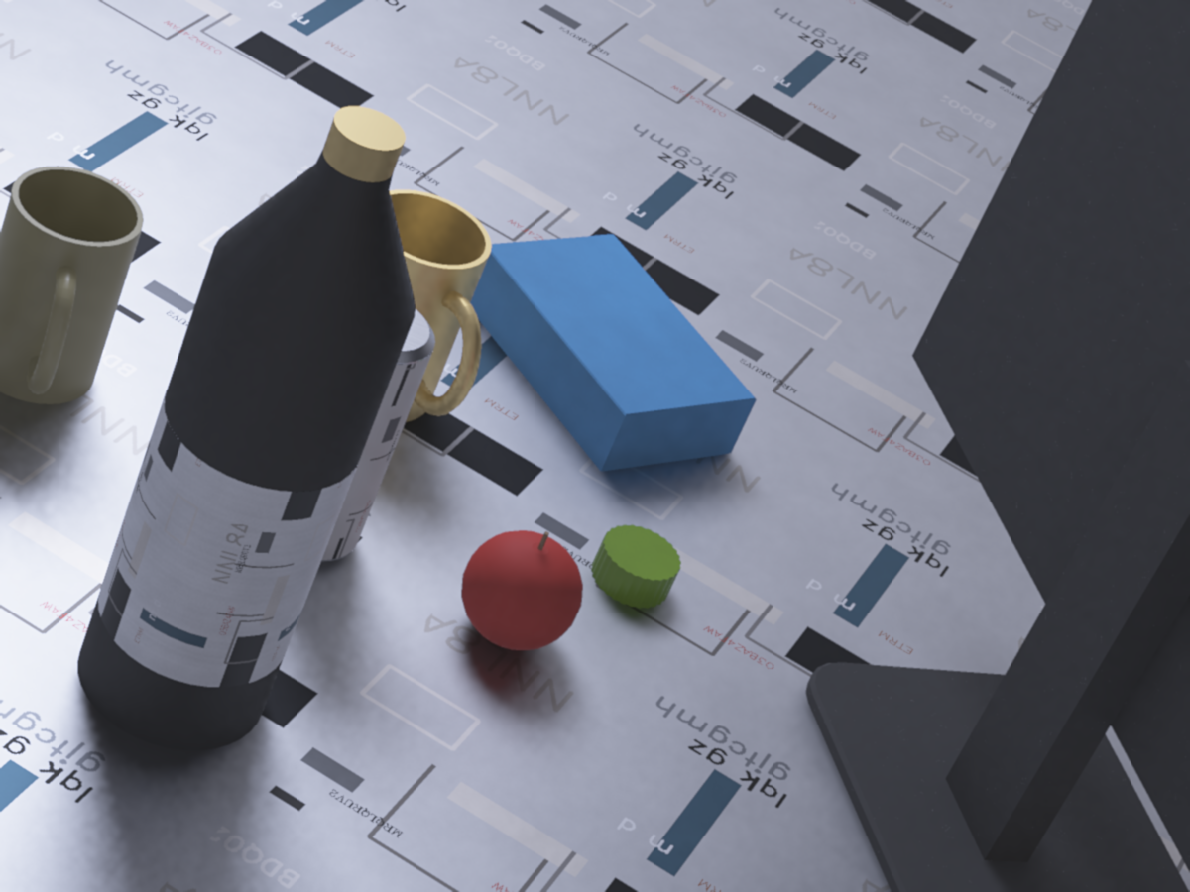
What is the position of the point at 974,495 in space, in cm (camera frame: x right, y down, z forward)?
(21.8, 2.8, 175.5)

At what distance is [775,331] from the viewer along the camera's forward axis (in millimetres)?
1820

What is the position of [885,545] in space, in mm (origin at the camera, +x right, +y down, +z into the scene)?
(160, 55, 1684)

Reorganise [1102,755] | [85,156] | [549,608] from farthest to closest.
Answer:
[85,156]
[1102,755]
[549,608]

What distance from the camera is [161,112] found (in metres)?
1.77

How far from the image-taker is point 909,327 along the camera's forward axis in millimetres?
1877

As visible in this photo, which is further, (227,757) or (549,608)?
(549,608)

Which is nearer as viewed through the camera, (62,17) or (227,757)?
(227,757)

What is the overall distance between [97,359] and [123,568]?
0.23 metres

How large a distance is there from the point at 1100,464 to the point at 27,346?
527 millimetres

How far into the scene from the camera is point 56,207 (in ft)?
5.01

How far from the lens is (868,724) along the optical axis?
153.8 centimetres

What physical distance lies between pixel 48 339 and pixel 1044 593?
50.1 cm

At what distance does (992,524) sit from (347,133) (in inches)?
25.01

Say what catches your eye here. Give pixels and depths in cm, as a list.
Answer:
- box (610, 352): 166.5 cm
- mug (61, 279): 146.4 cm

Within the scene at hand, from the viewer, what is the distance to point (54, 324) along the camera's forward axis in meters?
1.46

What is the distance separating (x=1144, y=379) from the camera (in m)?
1.45

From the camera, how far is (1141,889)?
1.51 meters
